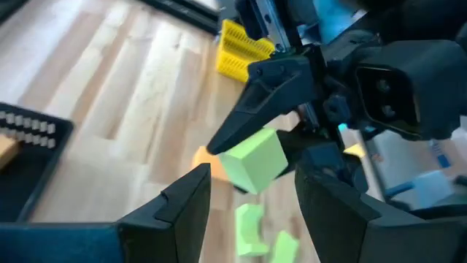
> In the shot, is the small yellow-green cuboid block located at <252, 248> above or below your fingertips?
below
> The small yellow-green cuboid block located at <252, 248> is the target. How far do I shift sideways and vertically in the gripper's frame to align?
right: 10 millimeters, then down: 176 millimeters
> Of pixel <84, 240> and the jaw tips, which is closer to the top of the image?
the jaw tips
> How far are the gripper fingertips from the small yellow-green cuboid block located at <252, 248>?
218 millimeters
